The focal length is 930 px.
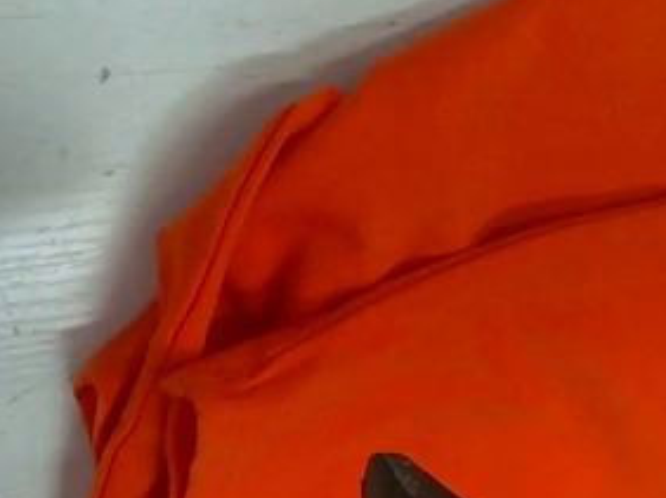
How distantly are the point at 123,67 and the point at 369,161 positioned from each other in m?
0.058

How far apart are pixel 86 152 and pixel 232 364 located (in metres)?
0.057

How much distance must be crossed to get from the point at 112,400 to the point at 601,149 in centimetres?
15.0

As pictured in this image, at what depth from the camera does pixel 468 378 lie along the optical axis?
0.264m

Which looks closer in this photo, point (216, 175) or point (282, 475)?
point (216, 175)

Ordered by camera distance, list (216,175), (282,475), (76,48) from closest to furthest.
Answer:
1. (76,48)
2. (216,175)
3. (282,475)

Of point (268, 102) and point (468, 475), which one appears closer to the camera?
point (268, 102)

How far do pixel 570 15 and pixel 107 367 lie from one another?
143 millimetres

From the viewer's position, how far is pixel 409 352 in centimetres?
23.9

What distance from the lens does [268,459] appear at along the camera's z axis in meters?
0.227

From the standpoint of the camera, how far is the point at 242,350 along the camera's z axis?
0.209m

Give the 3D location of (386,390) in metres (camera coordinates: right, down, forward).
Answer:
(0.014, 0.037, 0.245)

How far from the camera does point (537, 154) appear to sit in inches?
10.06

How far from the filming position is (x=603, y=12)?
0.253 meters

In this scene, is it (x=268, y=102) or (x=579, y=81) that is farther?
(x=579, y=81)

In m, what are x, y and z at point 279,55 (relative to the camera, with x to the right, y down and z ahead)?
(-0.013, -0.044, 0.221)

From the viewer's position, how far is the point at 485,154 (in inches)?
9.45

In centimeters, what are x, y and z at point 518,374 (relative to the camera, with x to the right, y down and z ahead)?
(5.3, 3.7, 27.5)

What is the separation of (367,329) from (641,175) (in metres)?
0.107

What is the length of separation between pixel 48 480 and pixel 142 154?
85 mm

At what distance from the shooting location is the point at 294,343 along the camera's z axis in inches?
8.32

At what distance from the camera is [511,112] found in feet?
0.796

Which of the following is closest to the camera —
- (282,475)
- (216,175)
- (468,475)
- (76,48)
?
(76,48)
